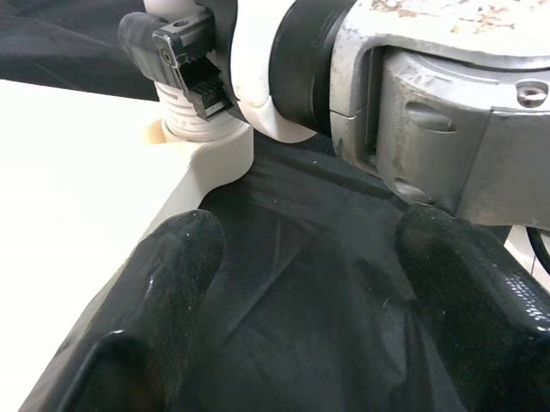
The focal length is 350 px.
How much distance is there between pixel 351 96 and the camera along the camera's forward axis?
0.09 metres

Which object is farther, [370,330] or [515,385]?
[370,330]

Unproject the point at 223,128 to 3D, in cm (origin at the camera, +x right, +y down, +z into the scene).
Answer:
(-3.4, -4.7, 20.2)

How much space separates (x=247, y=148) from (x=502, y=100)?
0.552 feet

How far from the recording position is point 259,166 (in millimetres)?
248

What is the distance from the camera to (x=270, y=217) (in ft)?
0.71

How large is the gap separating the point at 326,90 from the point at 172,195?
126 millimetres

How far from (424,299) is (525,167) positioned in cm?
3.6

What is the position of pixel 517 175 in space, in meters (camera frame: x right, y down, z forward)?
(0.052, -0.007, 0.076)

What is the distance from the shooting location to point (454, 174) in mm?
82

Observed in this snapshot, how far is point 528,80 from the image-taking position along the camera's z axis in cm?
6.8

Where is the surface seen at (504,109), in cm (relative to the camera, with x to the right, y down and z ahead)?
(4.4, -1.9, 6.8)

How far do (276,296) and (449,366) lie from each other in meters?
0.12

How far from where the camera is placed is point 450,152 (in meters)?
0.08

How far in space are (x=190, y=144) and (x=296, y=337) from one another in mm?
127

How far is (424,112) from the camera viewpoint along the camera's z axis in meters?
0.08

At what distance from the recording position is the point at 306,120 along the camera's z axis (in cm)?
10.5

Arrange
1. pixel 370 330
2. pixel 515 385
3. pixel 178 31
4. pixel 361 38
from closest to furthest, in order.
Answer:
pixel 515 385
pixel 361 38
pixel 178 31
pixel 370 330

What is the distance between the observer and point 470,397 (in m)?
0.07

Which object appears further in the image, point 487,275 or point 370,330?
point 370,330

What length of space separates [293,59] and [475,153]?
0.05 metres

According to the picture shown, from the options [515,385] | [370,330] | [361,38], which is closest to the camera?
[515,385]

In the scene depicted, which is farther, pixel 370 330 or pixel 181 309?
pixel 370 330
